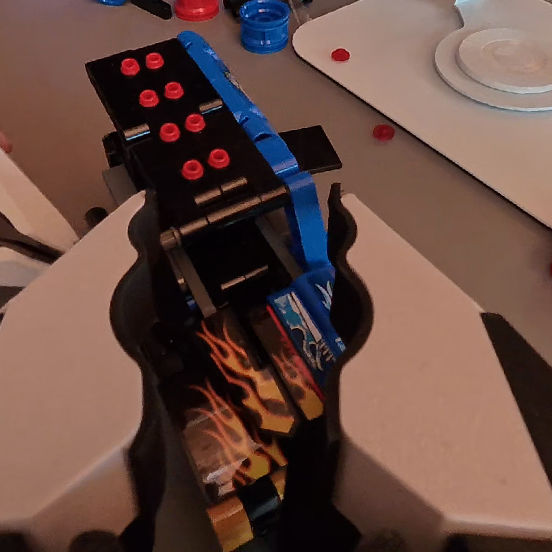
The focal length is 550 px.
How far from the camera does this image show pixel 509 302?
0.757 ft

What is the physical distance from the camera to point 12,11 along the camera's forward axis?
1.196ft

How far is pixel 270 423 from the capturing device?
0.137m

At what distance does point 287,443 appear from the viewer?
140 mm

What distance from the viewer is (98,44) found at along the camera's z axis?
34.1cm

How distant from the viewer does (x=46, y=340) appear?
85 millimetres

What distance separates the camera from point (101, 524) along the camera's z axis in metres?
0.069
